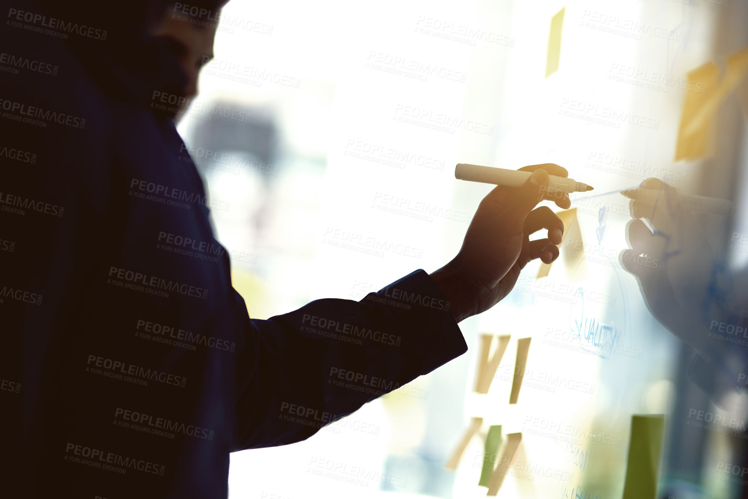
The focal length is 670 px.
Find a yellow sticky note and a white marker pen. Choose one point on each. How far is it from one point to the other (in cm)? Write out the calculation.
Yellow sticky note: pixel (691, 110), depth ≈ 61.0 cm
White marker pen: pixel (514, 178), depth ≈ 59.2 cm
Difference across the image ≈ 17.6 cm
Depth difference = 61.0 - 59.2 = 1.8 cm
Distance = √(difference across the image² + depth difference²) = √(17.6² + 1.8²) = 17.7 cm
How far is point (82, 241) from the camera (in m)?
0.420
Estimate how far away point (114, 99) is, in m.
0.449
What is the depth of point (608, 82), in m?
0.686
